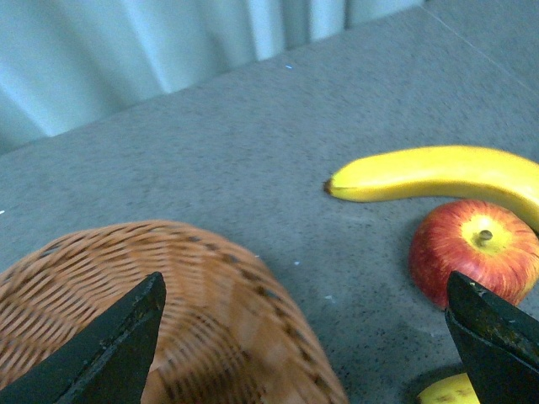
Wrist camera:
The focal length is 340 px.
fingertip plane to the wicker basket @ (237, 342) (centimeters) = 6.8
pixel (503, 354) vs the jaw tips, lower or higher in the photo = lower
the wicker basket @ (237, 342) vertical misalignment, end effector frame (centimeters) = 11.8 down
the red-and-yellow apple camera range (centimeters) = 18.9
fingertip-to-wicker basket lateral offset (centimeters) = 3.0 to the left
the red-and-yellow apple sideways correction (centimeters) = 10.7 to the right
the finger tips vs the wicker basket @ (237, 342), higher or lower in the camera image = higher
